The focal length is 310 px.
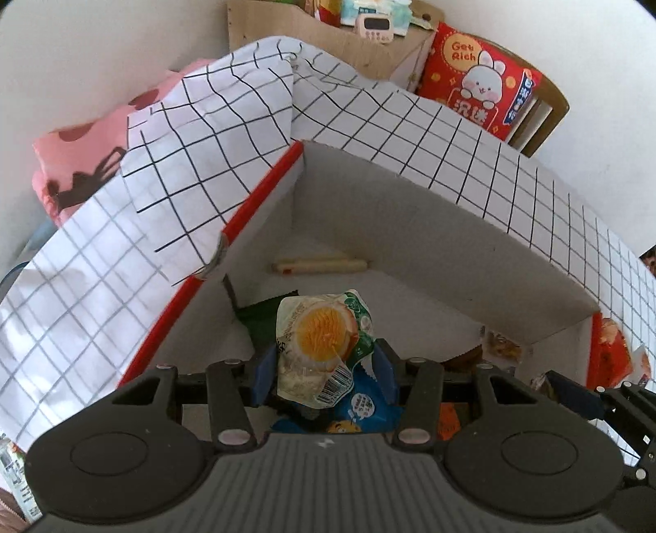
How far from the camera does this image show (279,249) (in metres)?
0.269

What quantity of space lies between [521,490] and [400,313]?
0.231 m

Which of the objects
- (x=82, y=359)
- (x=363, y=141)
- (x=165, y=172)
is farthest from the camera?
(x=363, y=141)

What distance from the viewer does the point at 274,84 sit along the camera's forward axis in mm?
335

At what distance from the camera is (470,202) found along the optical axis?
340 millimetres

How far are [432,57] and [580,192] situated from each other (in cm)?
77.8

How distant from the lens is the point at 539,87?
64.6cm

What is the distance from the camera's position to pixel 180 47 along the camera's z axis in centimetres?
38.8

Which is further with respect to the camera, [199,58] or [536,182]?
[199,58]

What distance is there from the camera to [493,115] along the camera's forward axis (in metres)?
0.734

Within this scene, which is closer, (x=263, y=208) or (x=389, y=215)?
(x=263, y=208)

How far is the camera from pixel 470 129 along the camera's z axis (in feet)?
1.349

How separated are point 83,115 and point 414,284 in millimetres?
503

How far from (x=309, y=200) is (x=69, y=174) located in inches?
12.21

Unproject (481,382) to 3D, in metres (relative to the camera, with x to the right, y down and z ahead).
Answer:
(0.046, 0.032, 0.078)

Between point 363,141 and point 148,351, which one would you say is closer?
point 148,351

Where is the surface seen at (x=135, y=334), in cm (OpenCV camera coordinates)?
(-16.5, 5.3, 22.7)

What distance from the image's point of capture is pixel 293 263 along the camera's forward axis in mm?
265

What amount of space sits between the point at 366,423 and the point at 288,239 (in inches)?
6.78

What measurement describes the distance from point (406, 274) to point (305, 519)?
9.70 inches

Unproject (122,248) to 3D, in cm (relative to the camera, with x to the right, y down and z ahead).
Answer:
(-19.5, -2.4, 25.0)

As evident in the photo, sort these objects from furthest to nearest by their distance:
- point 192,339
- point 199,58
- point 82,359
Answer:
point 199,58, point 82,359, point 192,339

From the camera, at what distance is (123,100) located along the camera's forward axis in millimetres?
356
